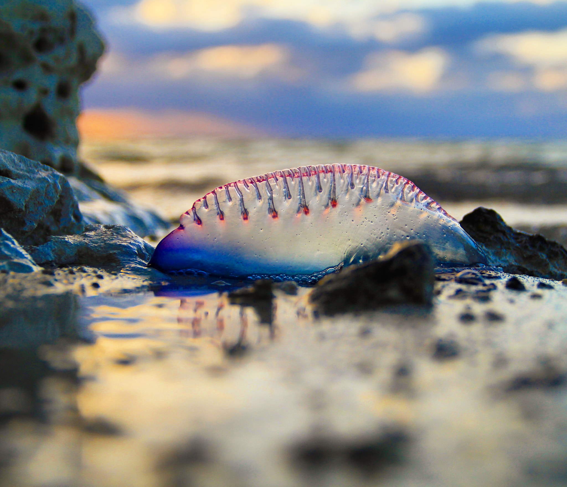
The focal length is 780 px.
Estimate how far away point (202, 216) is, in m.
0.37
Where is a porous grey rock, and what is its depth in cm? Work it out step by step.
Pixel: (96, 248)
Edge pixels: (27, 250), (153, 247)
Span in pixels = √((153 - 27)² + (250 - 247)²) = 126 px
Real span ≈ 6.1 cm
Depth = focal length × real span / span in pixels = 780 × 6.1 / 126 = 37.8 cm
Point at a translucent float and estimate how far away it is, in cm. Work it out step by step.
Pixel: (308, 225)
Edge pixels: (160, 241), (451, 216)
Span in pixels = √((451 - 160)² + (241 - 216)²) = 292 px
Real span ≈ 13.8 cm
Depth = focal length × real span / span in pixels = 780 × 13.8 / 292 = 36.9 cm
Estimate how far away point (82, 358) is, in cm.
26.6
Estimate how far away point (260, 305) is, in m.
0.31
